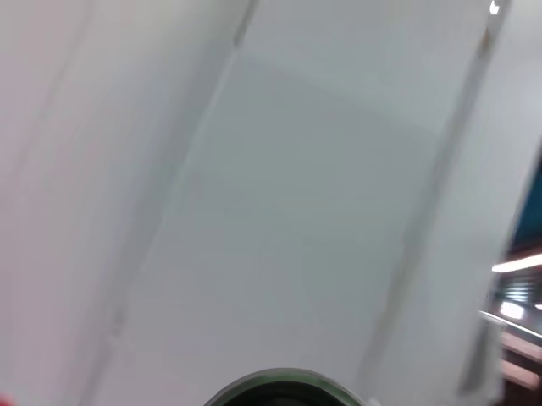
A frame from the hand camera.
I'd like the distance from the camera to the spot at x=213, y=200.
879mm
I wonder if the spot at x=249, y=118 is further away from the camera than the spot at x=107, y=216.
yes
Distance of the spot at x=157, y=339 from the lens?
862mm
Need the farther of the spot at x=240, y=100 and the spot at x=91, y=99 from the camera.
the spot at x=240, y=100
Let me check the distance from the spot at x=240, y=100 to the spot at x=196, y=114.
79mm
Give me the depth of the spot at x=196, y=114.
820mm
